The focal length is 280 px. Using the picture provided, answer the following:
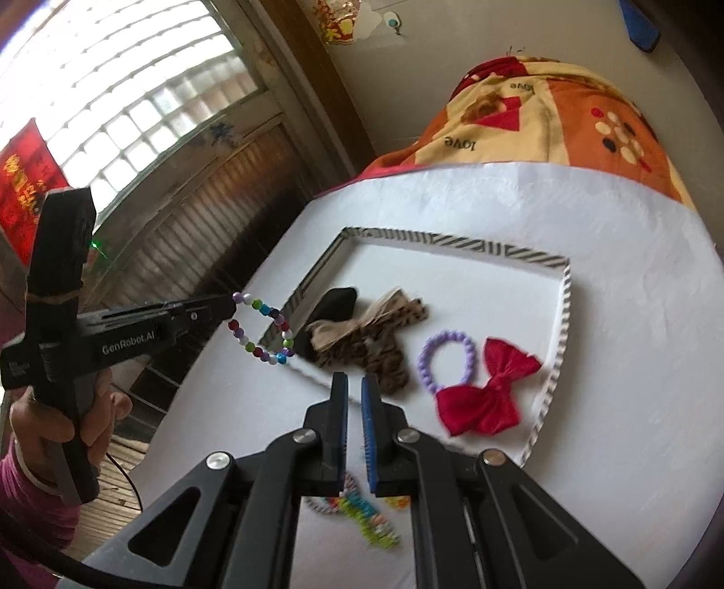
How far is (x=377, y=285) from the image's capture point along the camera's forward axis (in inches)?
14.68

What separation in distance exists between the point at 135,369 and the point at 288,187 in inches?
22.00

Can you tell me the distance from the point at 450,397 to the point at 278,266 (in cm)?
38.3

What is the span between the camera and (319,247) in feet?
1.565

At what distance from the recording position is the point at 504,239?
0.306 m

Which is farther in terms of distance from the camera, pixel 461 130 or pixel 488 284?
pixel 461 130

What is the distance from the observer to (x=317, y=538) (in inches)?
8.04

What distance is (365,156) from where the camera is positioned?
77.2 centimetres

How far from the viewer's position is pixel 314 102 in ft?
1.943

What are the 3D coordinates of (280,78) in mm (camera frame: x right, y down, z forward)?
(-176, -587, 507)

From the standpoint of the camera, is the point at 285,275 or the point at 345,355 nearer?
the point at 345,355

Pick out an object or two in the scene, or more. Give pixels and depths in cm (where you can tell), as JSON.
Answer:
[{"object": "multicoloured bead bracelet", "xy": [265, 331]}, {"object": "purple bead bracelet", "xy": [448, 360]}, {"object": "black pouch", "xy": [335, 301], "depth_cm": 33.6}, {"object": "leopard-print bow", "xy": [376, 345], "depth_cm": 30.3}, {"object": "red bow", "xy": [489, 390], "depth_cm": 21.8}]

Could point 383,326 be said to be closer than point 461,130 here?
Yes

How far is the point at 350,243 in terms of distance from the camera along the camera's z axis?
441mm

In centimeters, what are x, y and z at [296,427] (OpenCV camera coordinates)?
(-6.0, 13.4, 29.3)

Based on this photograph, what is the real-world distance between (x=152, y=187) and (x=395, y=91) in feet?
2.084

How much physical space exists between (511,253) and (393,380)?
0.663 ft

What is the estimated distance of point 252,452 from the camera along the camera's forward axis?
29.2 centimetres
